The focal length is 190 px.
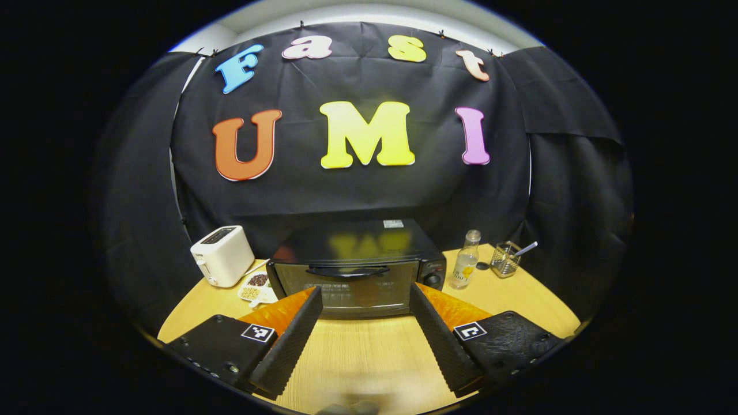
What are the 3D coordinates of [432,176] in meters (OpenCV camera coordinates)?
(0.236, -0.146, 0.617)

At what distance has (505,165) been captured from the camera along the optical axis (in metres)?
0.612

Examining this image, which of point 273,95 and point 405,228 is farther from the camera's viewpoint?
point 273,95

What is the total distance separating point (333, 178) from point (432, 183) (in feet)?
1.138

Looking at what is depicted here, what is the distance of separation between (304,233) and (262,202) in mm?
291

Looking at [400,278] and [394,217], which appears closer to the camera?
[400,278]

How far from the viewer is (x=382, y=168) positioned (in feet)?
1.966

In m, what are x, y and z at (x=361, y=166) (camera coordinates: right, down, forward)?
(-0.016, -0.172, 0.591)

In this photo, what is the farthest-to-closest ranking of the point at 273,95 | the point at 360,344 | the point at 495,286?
the point at 273,95
the point at 495,286
the point at 360,344

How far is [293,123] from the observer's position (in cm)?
52.9

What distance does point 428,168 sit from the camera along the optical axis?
611 mm

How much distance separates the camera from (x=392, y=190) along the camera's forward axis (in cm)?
61.5

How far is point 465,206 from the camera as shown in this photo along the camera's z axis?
65.6 cm

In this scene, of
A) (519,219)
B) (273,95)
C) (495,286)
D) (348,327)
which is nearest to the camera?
(348,327)

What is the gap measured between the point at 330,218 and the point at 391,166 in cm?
28.8

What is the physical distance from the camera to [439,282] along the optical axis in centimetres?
27.4

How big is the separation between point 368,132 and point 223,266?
0.650m

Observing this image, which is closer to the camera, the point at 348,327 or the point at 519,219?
the point at 348,327

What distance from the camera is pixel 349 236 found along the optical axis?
0.373 m

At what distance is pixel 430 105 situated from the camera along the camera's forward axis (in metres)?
0.567

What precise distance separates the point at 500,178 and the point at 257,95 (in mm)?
1051

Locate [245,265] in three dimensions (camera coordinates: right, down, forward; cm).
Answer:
(-38.9, 19.5, 47.7)

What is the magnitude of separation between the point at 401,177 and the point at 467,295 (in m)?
0.466
